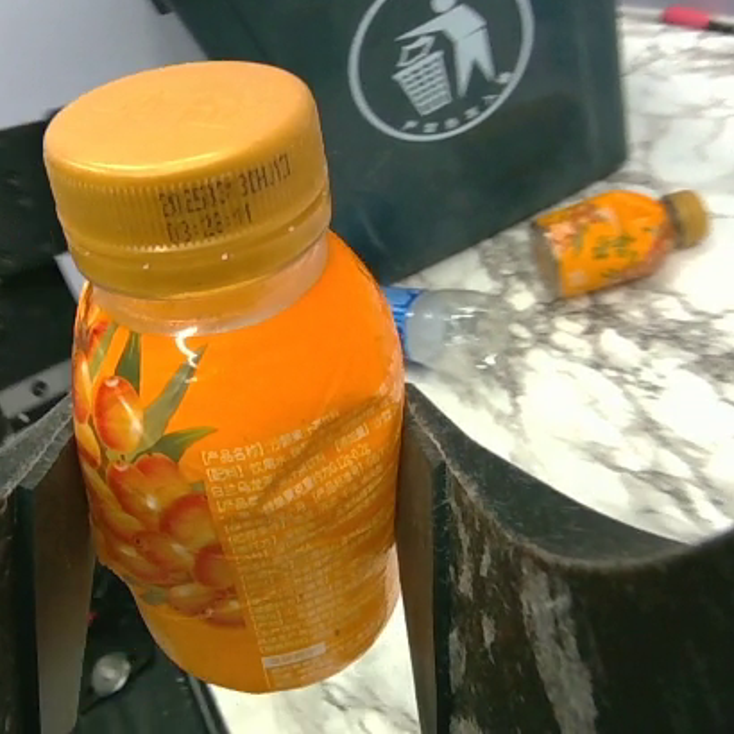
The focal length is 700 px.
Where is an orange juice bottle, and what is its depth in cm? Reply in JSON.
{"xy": [237, 362], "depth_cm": 9.9}
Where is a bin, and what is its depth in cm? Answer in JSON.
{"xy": [441, 8], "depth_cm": 46.4}
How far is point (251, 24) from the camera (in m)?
0.452
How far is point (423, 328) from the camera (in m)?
0.523
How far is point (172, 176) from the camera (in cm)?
8.5
